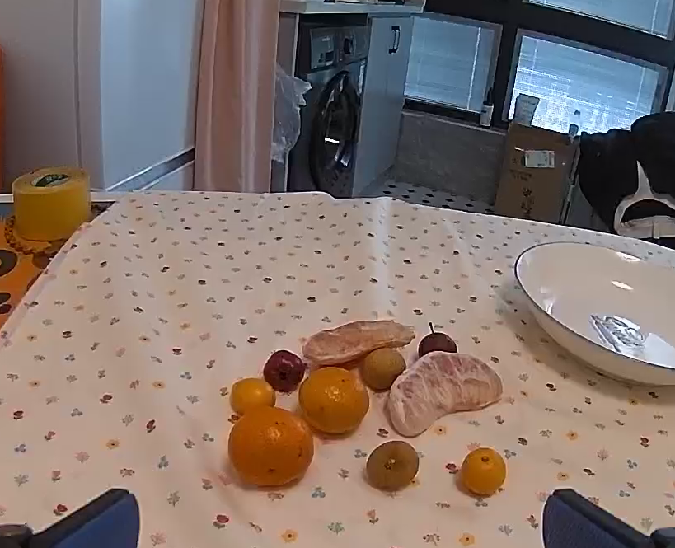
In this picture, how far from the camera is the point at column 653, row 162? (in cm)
It's about 125.8 centimeters away.
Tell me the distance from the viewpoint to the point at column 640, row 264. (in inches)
I'd estimate 21.5 inches.
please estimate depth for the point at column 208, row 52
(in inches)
Around 49.7 inches.
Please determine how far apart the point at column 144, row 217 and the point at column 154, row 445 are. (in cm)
Approximately 32.7 centimeters.
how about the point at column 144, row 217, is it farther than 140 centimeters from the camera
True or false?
false
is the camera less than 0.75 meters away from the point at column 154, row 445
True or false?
true
